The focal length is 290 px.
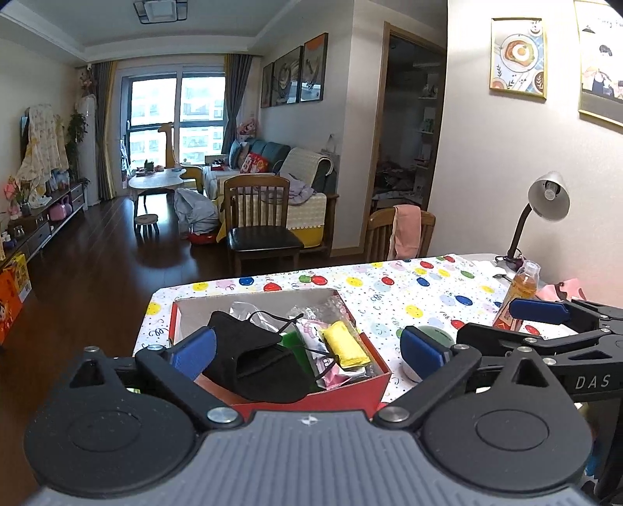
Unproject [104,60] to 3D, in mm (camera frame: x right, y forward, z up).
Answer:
(-2920, 2651, 2858)

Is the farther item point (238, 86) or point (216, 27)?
point (238, 86)

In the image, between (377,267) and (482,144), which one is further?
(482,144)

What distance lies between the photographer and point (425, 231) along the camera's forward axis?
4.598 feet

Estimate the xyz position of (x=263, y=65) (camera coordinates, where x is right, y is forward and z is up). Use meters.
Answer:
(-0.674, 3.643, 2.923)

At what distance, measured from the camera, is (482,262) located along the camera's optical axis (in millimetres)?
911

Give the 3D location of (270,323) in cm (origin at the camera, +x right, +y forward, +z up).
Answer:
(-5.1, 38.8, -8.6)

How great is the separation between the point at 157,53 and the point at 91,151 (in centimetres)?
171.8

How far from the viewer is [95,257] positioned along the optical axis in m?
2.147

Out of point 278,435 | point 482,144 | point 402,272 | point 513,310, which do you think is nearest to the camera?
point 278,435

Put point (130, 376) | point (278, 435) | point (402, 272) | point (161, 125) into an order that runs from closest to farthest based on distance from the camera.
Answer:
1. point (278, 435)
2. point (130, 376)
3. point (402, 272)
4. point (161, 125)

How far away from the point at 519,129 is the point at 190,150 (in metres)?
4.646

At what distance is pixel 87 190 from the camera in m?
3.326

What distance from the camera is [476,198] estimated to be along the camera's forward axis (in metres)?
1.140

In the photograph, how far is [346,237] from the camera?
8.180 feet

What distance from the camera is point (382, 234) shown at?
132.6 cm

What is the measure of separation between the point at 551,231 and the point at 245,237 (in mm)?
1597

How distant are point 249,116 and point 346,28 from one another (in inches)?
109.79

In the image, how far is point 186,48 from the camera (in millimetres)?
2995

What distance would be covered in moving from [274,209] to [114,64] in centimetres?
381.4

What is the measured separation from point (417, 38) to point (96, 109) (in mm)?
4297

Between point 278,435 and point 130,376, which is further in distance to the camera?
point 130,376

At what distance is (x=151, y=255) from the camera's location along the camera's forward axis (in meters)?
2.296
